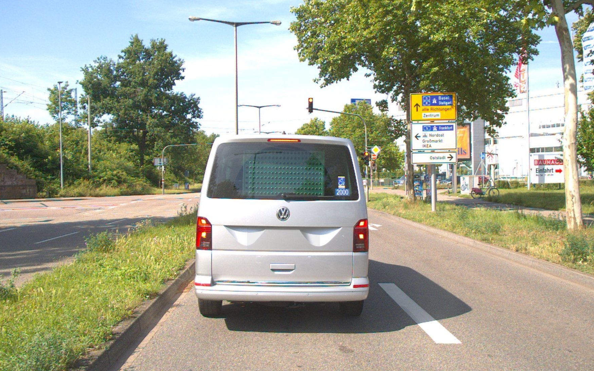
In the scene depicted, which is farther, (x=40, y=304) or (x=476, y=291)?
(x=476, y=291)

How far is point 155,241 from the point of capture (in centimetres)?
1044

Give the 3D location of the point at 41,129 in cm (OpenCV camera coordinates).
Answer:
(-2801, -591, 5952)

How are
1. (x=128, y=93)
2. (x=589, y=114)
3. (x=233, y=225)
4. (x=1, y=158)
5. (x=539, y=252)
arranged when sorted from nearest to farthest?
(x=233, y=225) → (x=539, y=252) → (x=589, y=114) → (x=1, y=158) → (x=128, y=93)

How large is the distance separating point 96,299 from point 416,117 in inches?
768

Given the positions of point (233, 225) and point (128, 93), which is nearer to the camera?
point (233, 225)

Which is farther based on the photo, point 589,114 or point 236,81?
point 236,81

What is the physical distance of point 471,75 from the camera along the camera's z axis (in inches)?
940

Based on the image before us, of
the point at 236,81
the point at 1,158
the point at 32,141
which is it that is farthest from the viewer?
the point at 32,141

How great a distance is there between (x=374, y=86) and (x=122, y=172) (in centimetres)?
3831

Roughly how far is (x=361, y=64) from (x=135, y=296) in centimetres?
2064

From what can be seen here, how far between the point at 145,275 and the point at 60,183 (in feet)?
161

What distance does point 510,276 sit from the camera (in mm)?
8960

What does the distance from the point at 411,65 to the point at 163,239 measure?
71.3ft

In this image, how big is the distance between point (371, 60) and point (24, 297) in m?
22.4

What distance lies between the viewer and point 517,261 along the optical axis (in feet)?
34.9

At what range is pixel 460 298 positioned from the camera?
23.7 ft

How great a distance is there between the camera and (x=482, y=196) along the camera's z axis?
36.0 m

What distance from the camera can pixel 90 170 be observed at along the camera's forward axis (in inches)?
2225

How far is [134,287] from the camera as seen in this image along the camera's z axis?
6.35 m

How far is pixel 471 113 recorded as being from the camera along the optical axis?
2717 centimetres

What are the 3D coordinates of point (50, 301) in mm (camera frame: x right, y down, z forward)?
(-2542, 1145, 5624)

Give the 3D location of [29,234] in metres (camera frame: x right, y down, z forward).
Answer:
(-8.55, 1.48, 17.36)
